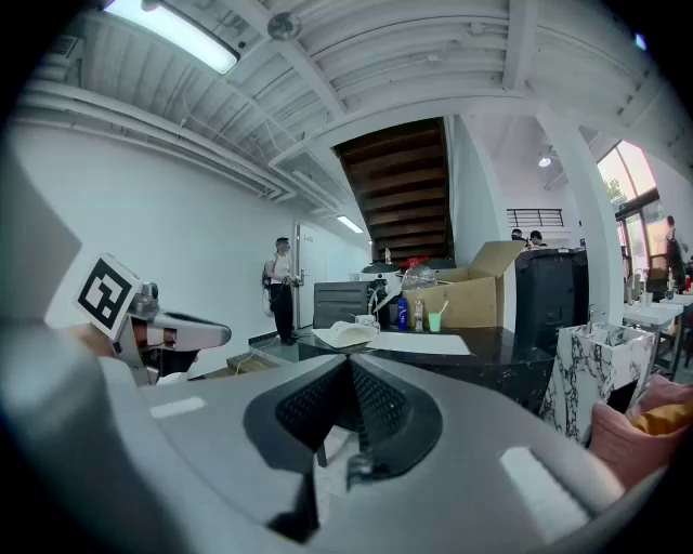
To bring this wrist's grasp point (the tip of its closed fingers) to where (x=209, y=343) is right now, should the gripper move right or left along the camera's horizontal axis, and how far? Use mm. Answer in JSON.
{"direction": "left", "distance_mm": 156}

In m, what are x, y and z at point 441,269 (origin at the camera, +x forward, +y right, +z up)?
(1.674, 1.026, 0.043)

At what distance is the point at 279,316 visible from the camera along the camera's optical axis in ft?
7.20

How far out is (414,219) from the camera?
224.2 cm

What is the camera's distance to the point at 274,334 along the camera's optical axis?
2.38m

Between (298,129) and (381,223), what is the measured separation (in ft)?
5.59

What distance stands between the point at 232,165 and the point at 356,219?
10.123 ft

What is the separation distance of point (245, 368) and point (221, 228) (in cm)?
175.8

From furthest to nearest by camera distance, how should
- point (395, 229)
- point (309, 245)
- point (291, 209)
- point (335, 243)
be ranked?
point (335, 243) > point (309, 245) > point (291, 209) > point (395, 229)

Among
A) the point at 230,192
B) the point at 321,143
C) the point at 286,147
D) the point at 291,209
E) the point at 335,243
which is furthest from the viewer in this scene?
the point at 335,243

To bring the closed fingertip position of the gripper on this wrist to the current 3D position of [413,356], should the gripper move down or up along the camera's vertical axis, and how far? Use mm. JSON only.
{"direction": "down", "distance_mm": 245}

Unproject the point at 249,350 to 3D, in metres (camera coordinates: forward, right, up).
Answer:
(1.968, -1.391, -1.071)

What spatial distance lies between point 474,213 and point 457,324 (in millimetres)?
1153

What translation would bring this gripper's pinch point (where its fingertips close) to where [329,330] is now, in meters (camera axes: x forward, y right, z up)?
(0.737, -0.095, -0.251)

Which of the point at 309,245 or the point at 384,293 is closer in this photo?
the point at 384,293

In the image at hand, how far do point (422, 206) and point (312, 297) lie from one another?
2.57 metres

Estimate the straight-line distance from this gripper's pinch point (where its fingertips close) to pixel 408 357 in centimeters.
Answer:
53.2

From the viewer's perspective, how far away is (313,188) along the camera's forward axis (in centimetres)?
241.1

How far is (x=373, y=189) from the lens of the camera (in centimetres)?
203.6

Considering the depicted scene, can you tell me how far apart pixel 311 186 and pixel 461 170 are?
2.07 metres

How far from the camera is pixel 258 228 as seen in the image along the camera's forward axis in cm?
227.2

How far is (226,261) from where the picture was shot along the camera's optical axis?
72.33 inches

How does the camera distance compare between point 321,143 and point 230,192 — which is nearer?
point 321,143

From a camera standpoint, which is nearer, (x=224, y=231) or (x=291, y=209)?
(x=224, y=231)

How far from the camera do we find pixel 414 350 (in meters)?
0.59

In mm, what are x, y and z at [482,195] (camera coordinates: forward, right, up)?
(1050, 1103, 650)

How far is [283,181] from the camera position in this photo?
6.901 feet
